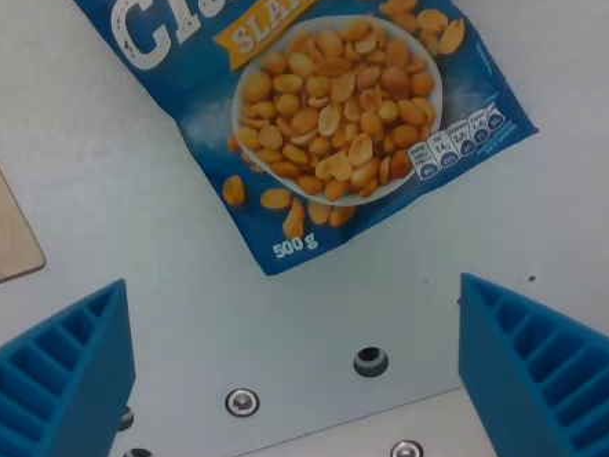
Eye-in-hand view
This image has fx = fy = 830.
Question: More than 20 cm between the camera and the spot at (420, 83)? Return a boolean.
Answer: True

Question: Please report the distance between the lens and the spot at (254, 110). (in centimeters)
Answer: Depth: 36.4 cm.

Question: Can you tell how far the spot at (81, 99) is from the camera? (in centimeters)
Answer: 38.4 cm from the camera.

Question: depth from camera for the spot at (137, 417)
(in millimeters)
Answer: Approximately 458 mm.

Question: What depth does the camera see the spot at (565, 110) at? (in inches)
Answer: Depth: 15.6 in.

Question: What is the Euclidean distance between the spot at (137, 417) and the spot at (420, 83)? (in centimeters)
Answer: Straight line: 24.0 cm.

